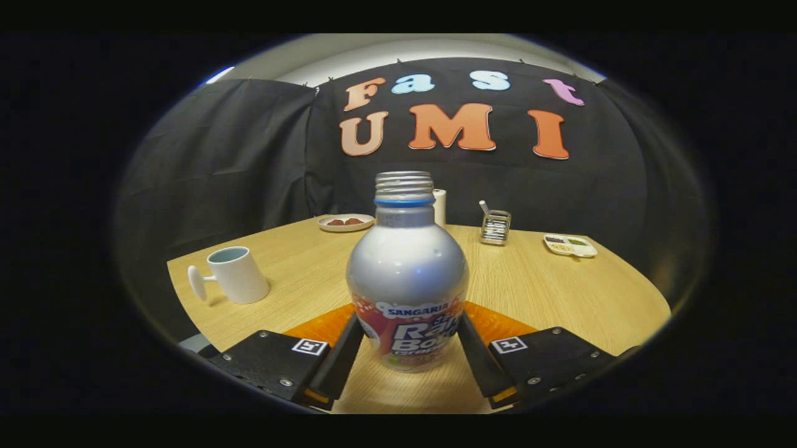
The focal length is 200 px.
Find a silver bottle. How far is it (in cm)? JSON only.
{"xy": [406, 274], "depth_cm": 8.5}
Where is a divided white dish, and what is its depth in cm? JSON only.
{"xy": [570, 244], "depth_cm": 44.3}
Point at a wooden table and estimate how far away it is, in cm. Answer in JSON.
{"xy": [548, 292], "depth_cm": 28.4}
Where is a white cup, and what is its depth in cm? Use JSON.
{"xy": [238, 274], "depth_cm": 22.1}
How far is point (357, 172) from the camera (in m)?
0.972
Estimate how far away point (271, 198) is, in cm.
85.8
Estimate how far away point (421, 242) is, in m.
0.092
